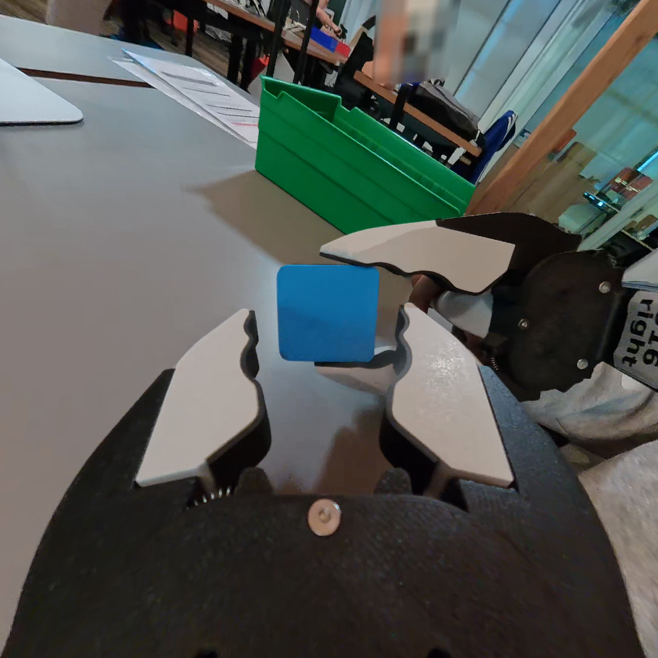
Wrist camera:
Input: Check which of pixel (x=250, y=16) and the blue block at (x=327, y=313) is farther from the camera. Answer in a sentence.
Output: When pixel (x=250, y=16) and the blue block at (x=327, y=313) are compared by camera distance, the farther is pixel (x=250, y=16).
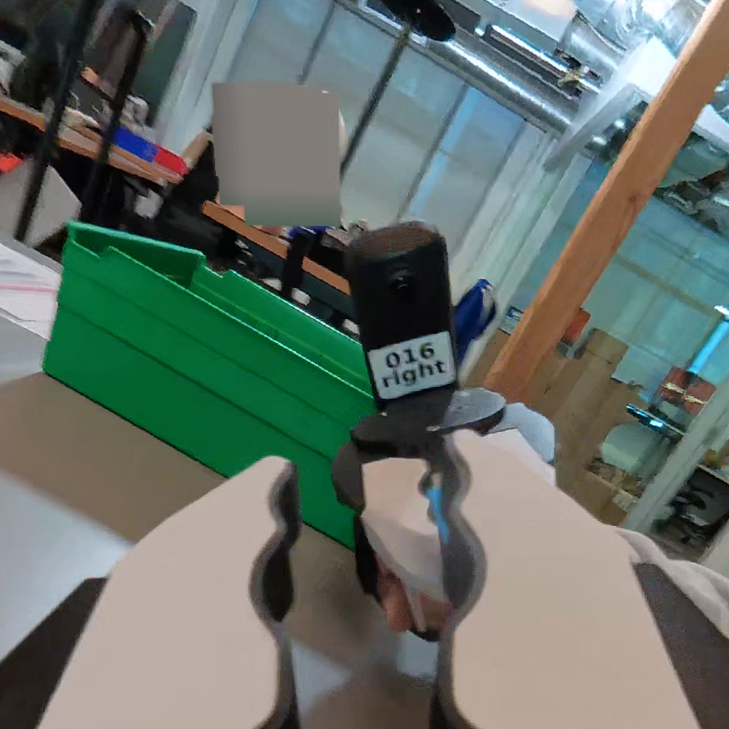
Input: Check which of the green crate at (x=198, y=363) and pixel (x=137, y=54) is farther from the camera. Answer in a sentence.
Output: When the green crate at (x=198, y=363) and pixel (x=137, y=54) are compared by camera distance, the farther is pixel (x=137, y=54).
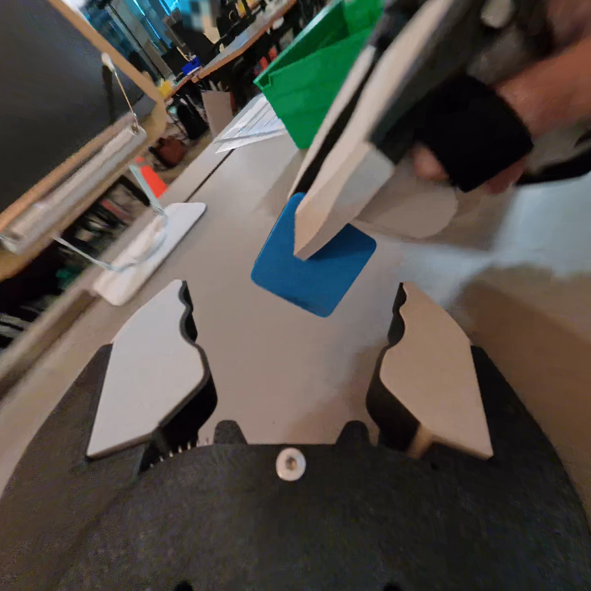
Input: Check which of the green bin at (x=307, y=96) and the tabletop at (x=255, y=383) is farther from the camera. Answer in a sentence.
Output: When the green bin at (x=307, y=96) and the tabletop at (x=255, y=383) are compared by camera distance, the farther is the green bin.
